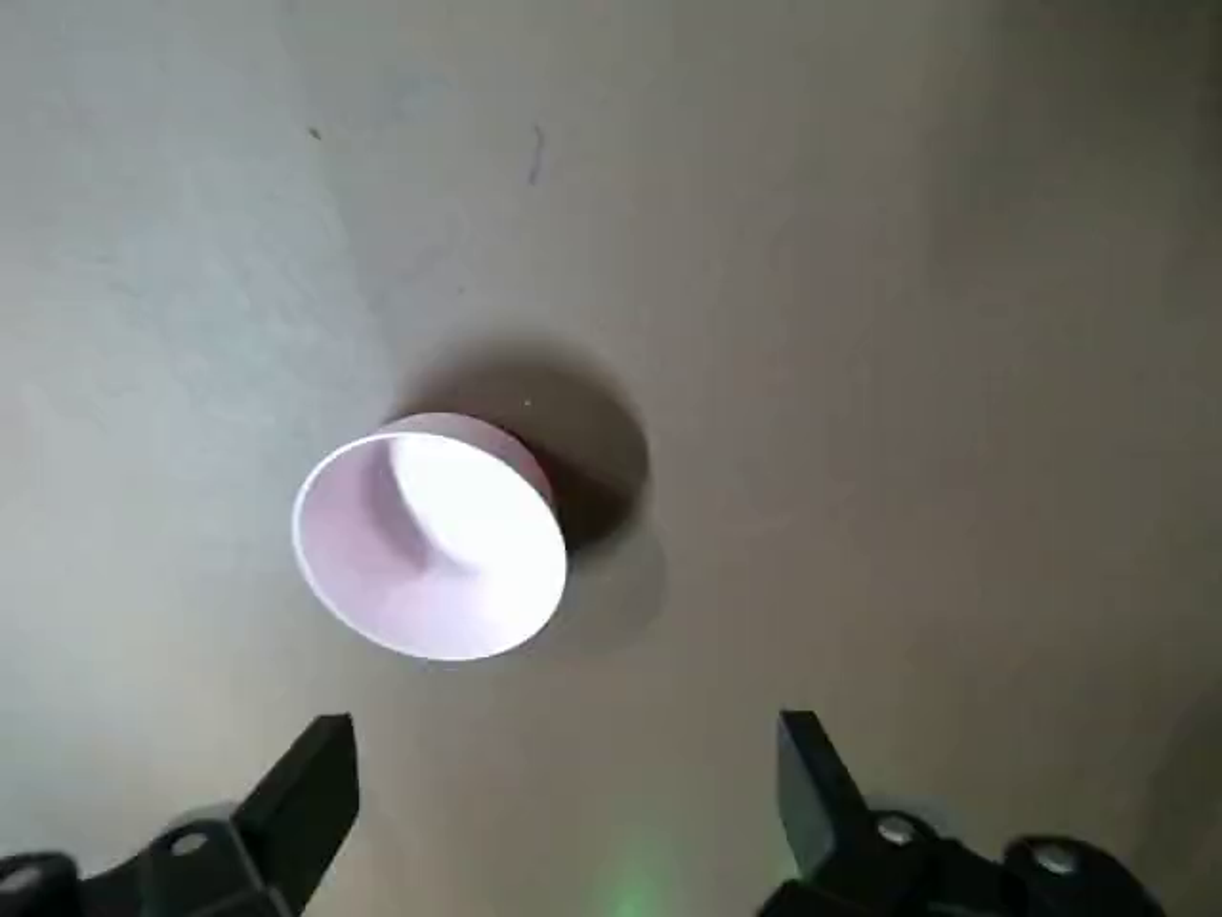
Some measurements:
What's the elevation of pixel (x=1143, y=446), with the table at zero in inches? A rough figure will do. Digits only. 0
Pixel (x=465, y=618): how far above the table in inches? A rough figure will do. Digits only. 1
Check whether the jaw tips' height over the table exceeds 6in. yes
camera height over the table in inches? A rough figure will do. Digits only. 12
